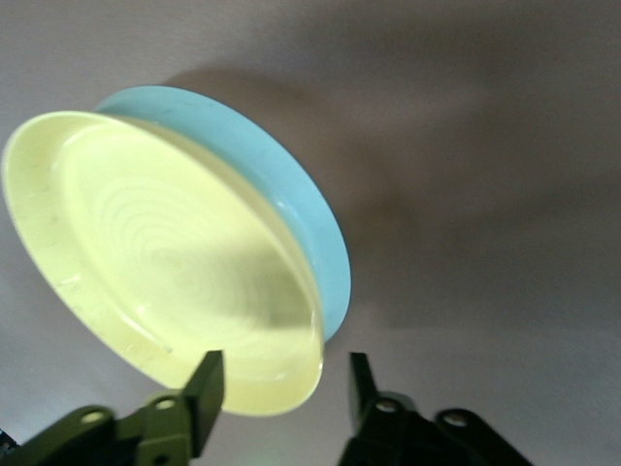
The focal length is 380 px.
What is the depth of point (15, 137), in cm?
16.6
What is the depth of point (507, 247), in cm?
14.7
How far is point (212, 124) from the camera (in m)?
0.16
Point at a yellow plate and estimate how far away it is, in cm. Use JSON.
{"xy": [158, 245], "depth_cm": 20.5}
